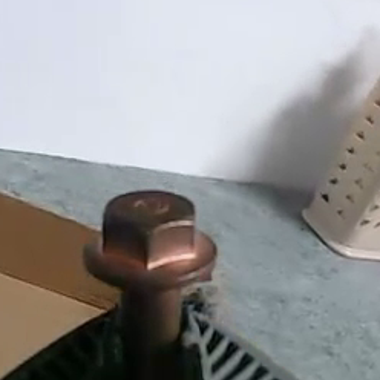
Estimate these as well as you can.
more distant: point (x=36, y=296) or the copper bolt located at (x=152, y=253): point (x=36, y=296)
closer to viewer point (x=353, y=343) vs point (x=255, y=100): point (x=353, y=343)
distance from camera to point (x=372, y=91) (centimetres): 65
depth reading for point (x=189, y=362) (centimetres): 11
